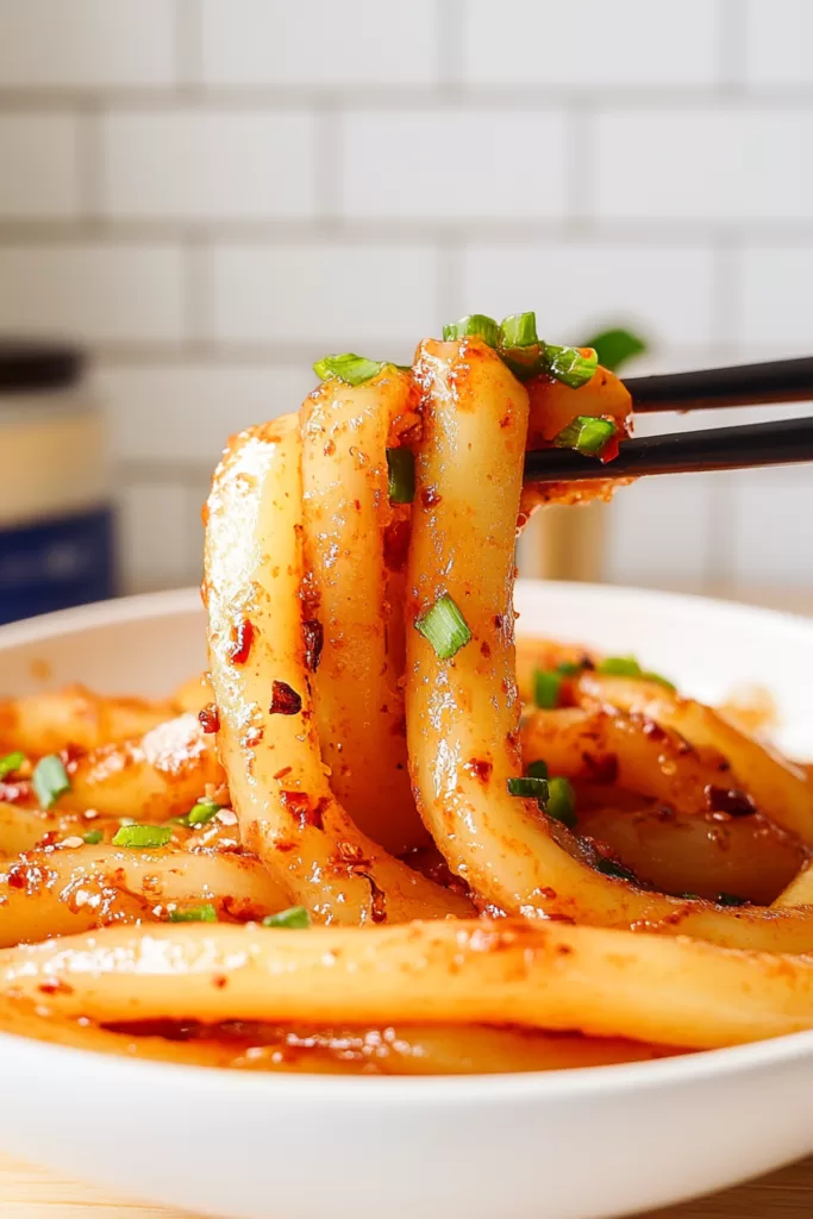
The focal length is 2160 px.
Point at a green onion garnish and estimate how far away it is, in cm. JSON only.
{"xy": [629, 670], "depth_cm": 36.6}
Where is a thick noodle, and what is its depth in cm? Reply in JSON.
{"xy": [286, 698], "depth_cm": 28.5}
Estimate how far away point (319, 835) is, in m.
0.282
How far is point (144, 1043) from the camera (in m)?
0.257
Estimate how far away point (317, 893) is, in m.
0.279
